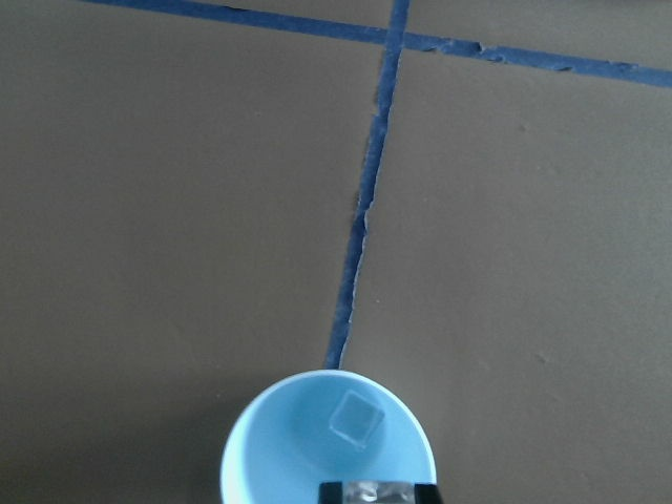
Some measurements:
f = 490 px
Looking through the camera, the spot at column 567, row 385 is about 0.252 m away.
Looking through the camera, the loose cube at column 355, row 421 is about 0.249 m away.
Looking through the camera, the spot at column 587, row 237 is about 0.260 m away.
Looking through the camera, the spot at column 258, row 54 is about 0.283 m away.
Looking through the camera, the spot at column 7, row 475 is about 0.262 m away.
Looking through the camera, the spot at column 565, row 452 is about 0.249 m away.
